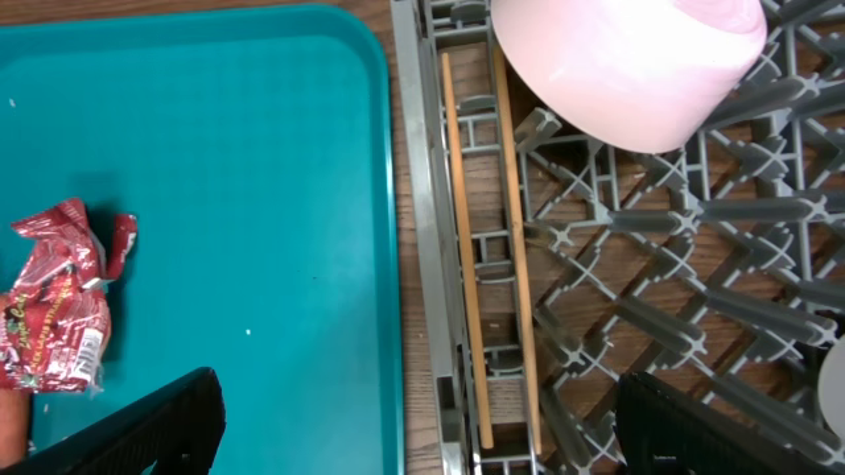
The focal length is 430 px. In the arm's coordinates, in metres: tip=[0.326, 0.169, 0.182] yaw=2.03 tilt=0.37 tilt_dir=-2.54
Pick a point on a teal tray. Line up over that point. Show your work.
Teal tray: pixel (201, 119)
Spot straight below the gripper: (431, 306)
Error right in the picture ≈ -0.160 m
Error up in the picture ≈ 0.103 m
Picture right, in the arm's axes = (cos(yaw), sin(yaw)) = (cos(2.03), sin(2.03)) = (-0.443, 0.896)
Picture up, in the arm's axes = (-sin(yaw), cos(yaw)) = (-0.896, -0.443)
Move = error right * picture right + error up * picture up = -0.160 * (-0.443, 0.896) + 0.103 * (-0.896, -0.443) = (-0.021, -0.189) m
Goal = tip + move = (0.326, 0.169) + (-0.021, -0.189) = (0.305, -0.020) m
Length of the move = sqrt((-0.021)^2 + (-0.189)^2) = 0.190 m
Already lined up (within 0.02 m)? 0.190 >= 0.02, so no
